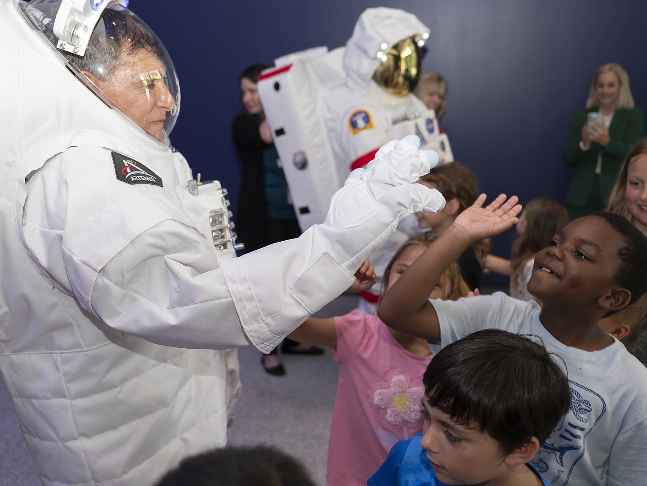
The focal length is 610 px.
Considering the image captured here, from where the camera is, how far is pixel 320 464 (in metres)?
2.25

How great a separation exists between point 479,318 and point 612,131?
300 centimetres

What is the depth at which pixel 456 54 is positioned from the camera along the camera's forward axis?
4.07 meters

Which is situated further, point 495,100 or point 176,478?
point 495,100

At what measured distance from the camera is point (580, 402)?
111 cm

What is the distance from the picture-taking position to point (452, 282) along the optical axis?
5.42 feet

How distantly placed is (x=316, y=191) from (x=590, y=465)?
1.89m

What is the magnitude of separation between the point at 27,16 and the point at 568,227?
3.65 feet

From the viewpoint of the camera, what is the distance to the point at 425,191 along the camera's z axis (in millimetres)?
996

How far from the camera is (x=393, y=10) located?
9.23 ft

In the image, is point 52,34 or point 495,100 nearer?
point 52,34

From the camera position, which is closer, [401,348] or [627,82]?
[401,348]

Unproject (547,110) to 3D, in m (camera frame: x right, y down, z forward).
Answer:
(1.49, -0.88, 4.11)

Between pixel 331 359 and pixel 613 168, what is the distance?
2088 mm

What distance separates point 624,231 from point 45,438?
3.79 ft

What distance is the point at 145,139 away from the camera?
1146 millimetres

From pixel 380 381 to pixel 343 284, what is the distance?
1.70 ft

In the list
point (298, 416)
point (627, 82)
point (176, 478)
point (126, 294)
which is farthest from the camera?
point (627, 82)

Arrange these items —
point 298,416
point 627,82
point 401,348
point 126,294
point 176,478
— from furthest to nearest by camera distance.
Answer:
point 627,82 → point 298,416 → point 401,348 → point 126,294 → point 176,478

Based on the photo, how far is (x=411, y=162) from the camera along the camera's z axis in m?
1.03

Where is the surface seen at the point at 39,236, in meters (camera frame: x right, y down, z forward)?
(-0.46, -0.01, 0.97)

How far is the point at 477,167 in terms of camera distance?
13.9 ft

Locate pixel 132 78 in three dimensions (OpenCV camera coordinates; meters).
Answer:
(-0.36, -0.31, 1.13)
